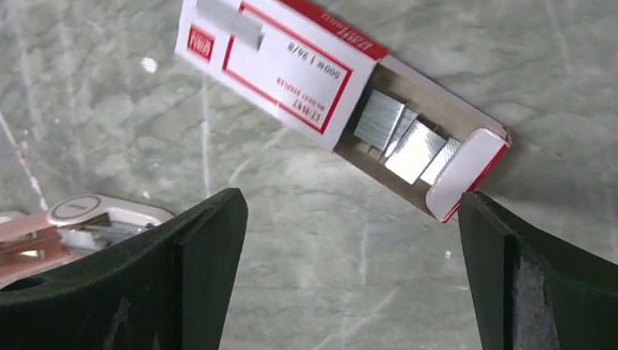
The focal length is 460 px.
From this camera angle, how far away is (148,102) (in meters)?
0.207

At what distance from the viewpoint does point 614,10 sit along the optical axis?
0.110m

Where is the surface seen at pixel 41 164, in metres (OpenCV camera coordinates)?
(-0.142, -0.006, 0.267)

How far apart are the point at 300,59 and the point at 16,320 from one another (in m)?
0.108

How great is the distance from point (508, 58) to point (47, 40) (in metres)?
0.199

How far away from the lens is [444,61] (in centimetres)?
13.8

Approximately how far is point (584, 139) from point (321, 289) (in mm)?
126

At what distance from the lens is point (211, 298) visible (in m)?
0.124

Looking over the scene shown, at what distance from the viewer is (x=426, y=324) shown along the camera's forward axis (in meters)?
0.190

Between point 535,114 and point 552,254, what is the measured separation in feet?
0.206

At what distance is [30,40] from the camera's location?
22.5 centimetres

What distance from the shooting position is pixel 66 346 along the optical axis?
6.8cm

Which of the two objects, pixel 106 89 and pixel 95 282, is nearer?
pixel 95 282

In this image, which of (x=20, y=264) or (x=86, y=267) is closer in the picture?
(x=86, y=267)

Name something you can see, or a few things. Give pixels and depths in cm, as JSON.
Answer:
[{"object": "staple box", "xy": [275, 49], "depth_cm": 15.1}, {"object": "pink stapler", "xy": [5, 247], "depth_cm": 23.5}, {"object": "table", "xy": [603, 17], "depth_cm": 11.2}]

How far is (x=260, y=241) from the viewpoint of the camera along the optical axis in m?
0.213

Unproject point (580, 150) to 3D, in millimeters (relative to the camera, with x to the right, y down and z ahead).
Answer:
(82, -7, 130)

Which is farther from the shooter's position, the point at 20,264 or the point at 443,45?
the point at 20,264
